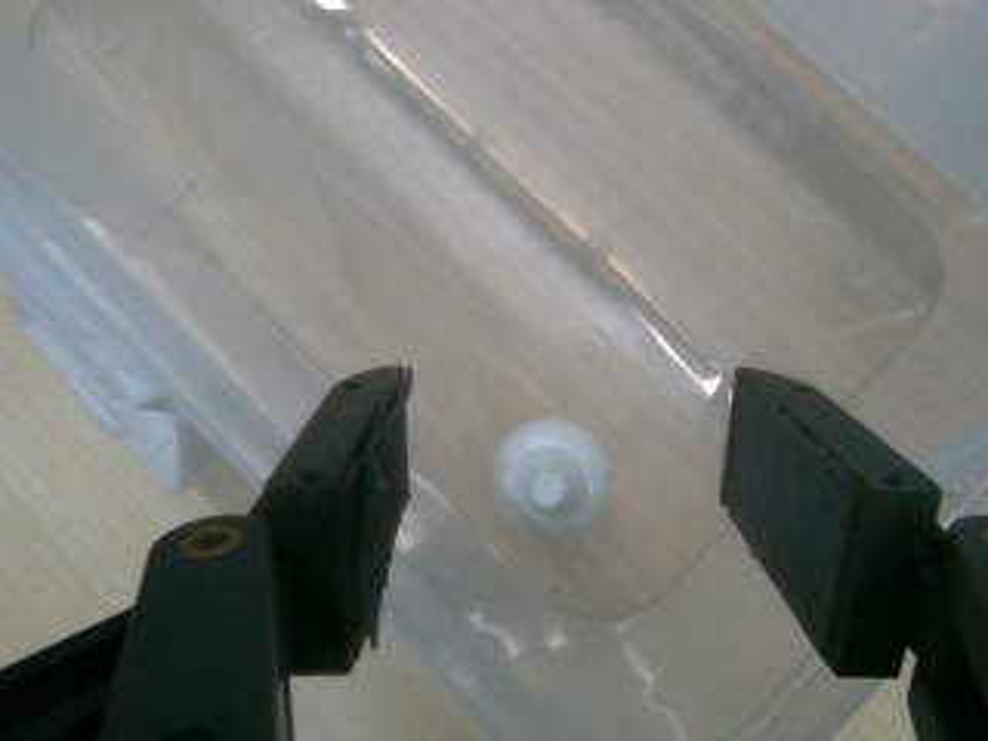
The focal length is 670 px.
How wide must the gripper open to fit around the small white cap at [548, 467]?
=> 3.8 cm
